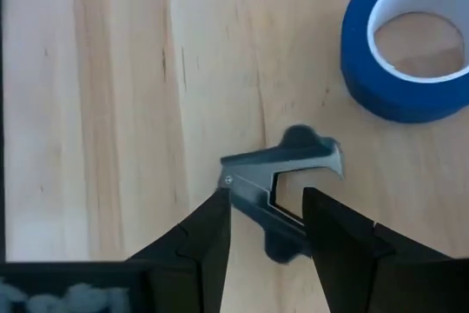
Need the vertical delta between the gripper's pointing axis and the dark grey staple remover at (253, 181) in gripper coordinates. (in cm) 0.2 cm up.
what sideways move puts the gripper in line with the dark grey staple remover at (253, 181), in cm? 0.7 cm to the left.
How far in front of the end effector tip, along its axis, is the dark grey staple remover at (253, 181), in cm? 1.5 cm.
